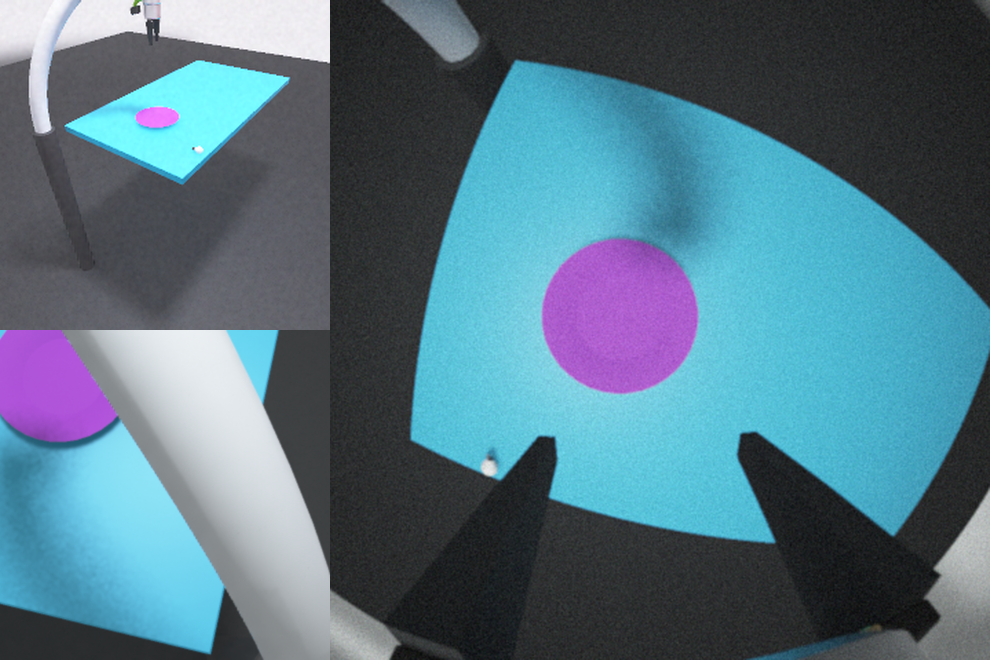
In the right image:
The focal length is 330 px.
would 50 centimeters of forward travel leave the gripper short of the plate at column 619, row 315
no
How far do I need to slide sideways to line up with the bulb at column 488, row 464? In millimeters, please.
left: 200
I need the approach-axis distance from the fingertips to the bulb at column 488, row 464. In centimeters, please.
29.6
